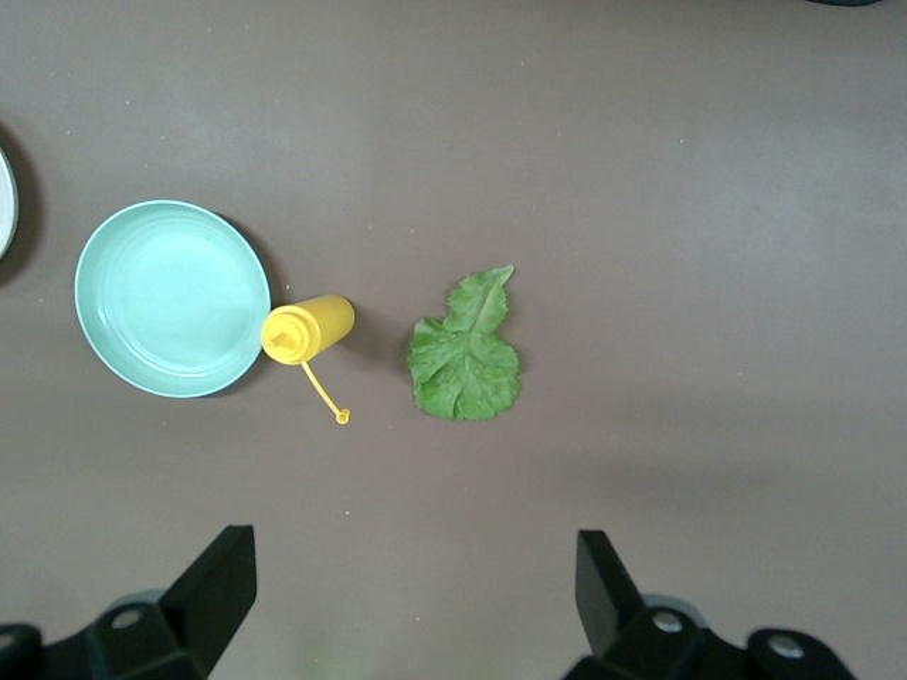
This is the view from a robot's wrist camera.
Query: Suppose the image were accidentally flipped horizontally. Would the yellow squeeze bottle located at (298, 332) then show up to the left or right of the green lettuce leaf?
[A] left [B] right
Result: B
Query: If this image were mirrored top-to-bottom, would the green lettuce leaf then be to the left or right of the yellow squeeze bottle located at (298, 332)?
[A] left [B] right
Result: B
